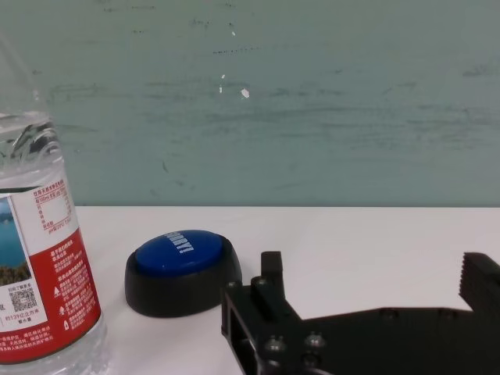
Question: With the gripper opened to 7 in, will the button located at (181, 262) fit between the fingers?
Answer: Yes

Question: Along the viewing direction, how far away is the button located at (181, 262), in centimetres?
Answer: 32.5 cm

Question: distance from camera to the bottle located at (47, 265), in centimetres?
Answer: 22.9 cm

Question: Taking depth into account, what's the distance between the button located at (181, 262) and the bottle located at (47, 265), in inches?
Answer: 4.3 in

